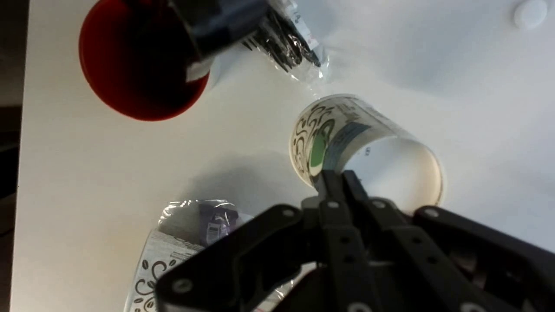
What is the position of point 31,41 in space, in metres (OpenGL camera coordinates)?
(-0.243, 0.113, -0.311)

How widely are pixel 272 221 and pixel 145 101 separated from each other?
0.187 m

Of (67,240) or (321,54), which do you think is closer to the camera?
(321,54)

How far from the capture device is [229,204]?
14.28 inches

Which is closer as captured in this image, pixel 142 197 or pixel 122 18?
pixel 122 18

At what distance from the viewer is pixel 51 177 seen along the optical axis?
0.348 m

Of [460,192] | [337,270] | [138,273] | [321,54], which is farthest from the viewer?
[460,192]

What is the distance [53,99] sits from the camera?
0.327 meters

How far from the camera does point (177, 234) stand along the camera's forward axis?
1.213ft

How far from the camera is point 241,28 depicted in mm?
95

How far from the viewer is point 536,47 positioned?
339 millimetres

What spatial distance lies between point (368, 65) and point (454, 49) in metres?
0.092

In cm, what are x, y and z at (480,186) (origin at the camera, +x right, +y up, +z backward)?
(23.9, -3.4, -37.9)

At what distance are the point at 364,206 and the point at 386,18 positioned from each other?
0.864 feet

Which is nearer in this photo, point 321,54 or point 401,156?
point 401,156

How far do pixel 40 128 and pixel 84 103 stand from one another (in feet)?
0.179

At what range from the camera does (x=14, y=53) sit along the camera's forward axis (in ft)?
3.313

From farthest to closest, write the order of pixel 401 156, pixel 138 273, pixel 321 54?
pixel 321 54 → pixel 138 273 → pixel 401 156

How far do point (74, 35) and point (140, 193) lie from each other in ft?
0.566

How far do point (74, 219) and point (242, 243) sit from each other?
13.58 inches

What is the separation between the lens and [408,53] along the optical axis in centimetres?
33.4

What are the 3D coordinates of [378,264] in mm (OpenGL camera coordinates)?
(30, -33, -96)

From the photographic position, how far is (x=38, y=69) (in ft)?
1.044
